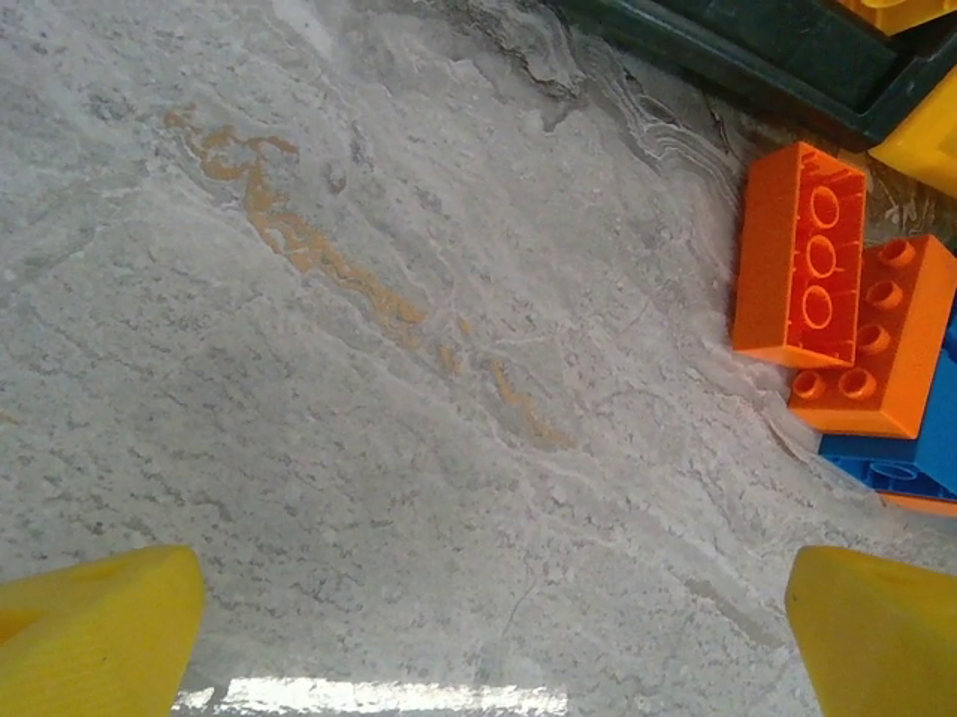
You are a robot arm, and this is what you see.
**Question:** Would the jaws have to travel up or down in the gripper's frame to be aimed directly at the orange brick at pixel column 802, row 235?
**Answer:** up

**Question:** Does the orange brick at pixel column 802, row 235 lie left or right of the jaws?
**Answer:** right

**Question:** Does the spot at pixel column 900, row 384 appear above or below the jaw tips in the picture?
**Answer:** above

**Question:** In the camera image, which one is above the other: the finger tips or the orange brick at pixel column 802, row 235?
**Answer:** the orange brick at pixel column 802, row 235

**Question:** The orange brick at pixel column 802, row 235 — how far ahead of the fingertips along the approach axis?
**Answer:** 11.3 centimetres

